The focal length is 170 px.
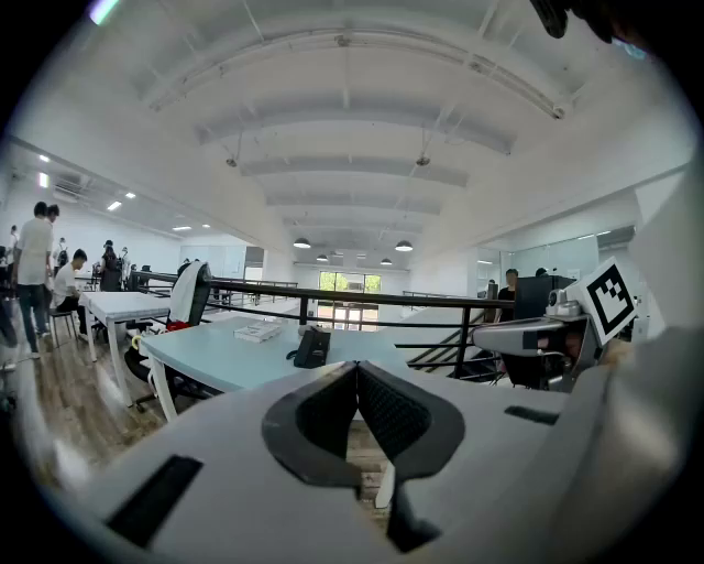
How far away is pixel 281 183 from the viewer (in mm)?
4034

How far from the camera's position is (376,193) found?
4.362 metres

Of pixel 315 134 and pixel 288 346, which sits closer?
pixel 288 346

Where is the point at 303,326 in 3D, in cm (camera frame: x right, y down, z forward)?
(-31.8, 28.5, 100.2)

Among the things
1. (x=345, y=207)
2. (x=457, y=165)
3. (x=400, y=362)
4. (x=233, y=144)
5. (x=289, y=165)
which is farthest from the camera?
(x=345, y=207)

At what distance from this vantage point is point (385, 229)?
5.861 m

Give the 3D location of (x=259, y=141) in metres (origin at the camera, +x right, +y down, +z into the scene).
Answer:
(-1.920, -2.837, 2.515)

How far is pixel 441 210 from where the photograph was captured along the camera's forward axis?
469.9cm

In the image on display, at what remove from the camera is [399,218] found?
17.530 feet

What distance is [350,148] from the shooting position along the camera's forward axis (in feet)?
9.570

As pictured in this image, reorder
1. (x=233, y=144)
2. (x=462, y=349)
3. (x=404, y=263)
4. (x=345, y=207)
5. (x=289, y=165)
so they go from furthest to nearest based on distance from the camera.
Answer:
(x=404, y=263) → (x=345, y=207) → (x=289, y=165) → (x=233, y=144) → (x=462, y=349)

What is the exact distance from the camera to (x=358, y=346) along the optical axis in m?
0.891

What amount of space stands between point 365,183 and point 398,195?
1.030 meters

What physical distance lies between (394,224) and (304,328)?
5604 millimetres

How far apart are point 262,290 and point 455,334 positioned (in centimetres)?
326.8

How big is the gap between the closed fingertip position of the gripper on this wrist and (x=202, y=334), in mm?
1054

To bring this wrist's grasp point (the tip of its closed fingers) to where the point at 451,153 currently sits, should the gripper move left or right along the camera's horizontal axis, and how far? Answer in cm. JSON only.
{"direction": "right", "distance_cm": 194.5}

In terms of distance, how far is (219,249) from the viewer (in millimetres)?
4864

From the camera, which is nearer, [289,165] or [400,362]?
[400,362]

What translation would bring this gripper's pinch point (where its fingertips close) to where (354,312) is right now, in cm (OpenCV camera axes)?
(4.0, 151.7, 822.0)

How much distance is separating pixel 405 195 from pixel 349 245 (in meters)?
3.299

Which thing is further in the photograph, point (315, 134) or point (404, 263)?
point (404, 263)

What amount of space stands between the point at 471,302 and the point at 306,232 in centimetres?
652.8

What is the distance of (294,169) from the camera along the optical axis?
3457 millimetres

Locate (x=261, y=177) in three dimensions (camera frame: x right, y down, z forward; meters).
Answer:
(-2.492, -2.790, 3.732)

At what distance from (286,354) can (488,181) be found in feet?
14.773

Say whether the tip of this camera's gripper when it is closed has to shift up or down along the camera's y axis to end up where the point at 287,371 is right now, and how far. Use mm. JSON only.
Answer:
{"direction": "down", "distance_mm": 278}
